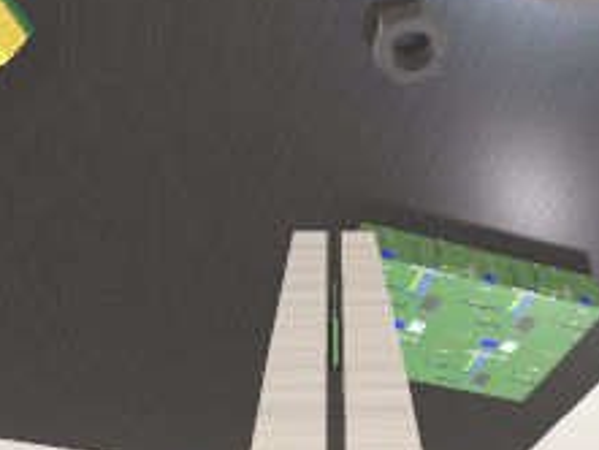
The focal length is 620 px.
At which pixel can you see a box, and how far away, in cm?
[481, 313], 31.2 cm

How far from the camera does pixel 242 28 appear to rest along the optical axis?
0.782ft

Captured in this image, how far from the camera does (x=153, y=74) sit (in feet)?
0.84

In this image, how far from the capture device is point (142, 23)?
240 mm

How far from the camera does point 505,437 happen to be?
0.44 metres

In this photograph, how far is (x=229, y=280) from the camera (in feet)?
1.12

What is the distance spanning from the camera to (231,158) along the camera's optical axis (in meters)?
0.28

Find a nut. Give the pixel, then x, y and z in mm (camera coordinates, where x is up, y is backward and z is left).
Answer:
(418, 60), at (64, -234, -47)

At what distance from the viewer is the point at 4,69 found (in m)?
0.26

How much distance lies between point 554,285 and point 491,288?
0.117 ft

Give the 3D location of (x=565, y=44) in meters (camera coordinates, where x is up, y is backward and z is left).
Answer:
(0.071, -0.232, -0.105)

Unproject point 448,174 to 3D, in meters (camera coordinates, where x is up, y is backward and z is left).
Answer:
(0.023, -0.281, -0.070)

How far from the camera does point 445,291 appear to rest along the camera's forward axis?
0.992 feet
